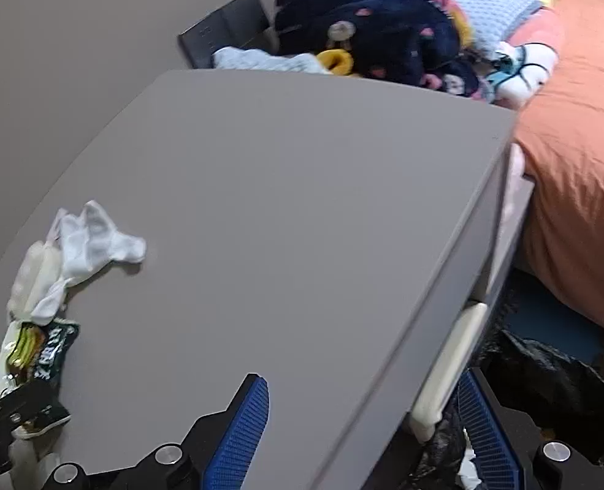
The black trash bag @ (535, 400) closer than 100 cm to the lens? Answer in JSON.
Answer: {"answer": true}
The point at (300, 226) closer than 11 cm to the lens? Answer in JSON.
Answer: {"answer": false}
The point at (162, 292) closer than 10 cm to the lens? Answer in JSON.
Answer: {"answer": false}
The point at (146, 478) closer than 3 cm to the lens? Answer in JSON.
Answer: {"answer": false}
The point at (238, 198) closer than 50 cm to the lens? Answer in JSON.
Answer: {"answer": true}
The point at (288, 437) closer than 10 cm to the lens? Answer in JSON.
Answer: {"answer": false}
